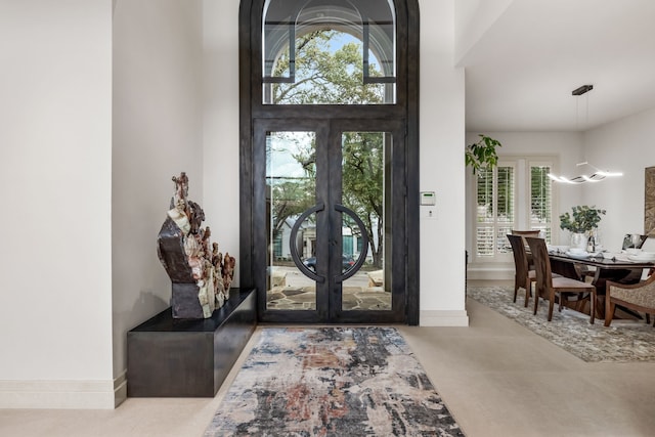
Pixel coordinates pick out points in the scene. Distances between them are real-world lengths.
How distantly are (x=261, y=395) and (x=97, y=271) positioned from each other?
1.27 meters

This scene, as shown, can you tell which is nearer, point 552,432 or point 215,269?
point 552,432

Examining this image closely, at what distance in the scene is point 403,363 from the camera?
2912 millimetres

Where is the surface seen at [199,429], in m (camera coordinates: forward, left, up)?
(2.02, 0.69, -1.14)

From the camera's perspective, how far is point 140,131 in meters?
2.64

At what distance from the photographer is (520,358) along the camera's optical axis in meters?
3.06

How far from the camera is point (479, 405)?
89.5 inches

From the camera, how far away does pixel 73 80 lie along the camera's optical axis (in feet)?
7.44

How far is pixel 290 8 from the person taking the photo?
409 cm

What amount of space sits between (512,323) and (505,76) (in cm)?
282

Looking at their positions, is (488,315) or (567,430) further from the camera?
(488,315)

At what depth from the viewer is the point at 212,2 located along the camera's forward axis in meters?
4.05

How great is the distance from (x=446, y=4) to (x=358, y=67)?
3.67 feet

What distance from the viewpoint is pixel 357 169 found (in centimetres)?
404

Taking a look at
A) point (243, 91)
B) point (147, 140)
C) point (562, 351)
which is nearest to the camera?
point (147, 140)

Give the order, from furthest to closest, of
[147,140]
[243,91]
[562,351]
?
1. [243,91]
2. [562,351]
3. [147,140]

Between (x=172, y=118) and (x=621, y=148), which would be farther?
(x=621, y=148)

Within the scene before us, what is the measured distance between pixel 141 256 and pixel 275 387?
1308 millimetres

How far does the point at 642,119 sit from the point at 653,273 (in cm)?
355

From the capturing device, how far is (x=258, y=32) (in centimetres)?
402

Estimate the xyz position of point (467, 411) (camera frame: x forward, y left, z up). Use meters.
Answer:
(2.20, -0.82, -1.13)

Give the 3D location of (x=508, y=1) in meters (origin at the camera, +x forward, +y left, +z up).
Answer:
(2.86, -1.37, 1.65)

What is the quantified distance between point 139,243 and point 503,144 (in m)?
6.81
